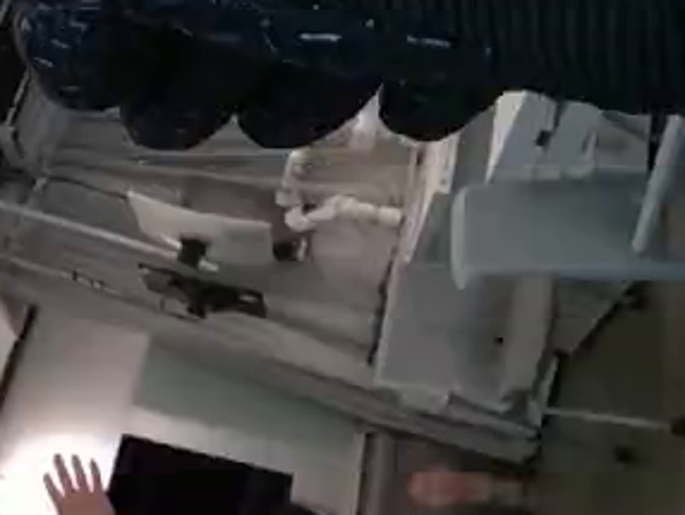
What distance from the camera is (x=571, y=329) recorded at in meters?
3.877

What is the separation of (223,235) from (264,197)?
4.388 ft

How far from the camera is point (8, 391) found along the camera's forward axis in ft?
15.021

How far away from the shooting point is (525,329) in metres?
2.926

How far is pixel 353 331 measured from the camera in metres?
4.677

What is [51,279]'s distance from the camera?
469.2cm

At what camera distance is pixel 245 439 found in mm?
4592

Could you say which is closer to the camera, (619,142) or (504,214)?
(504,214)

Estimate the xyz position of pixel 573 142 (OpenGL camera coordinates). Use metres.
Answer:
(0.401, 0.205, -1.800)

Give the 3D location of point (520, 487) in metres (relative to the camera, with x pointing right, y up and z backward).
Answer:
(0.751, -0.994, -4.384)

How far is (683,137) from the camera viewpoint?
1.344 metres

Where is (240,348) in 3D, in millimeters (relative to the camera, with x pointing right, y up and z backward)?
(-489, -432, -4573)

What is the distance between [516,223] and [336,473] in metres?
3.063

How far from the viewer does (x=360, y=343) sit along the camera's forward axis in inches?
183.21

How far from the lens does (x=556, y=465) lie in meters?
4.003

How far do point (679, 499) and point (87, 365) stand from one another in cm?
288.4

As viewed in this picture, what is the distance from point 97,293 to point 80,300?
0.109 meters

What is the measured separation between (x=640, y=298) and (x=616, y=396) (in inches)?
13.51

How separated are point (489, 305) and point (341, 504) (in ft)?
5.317
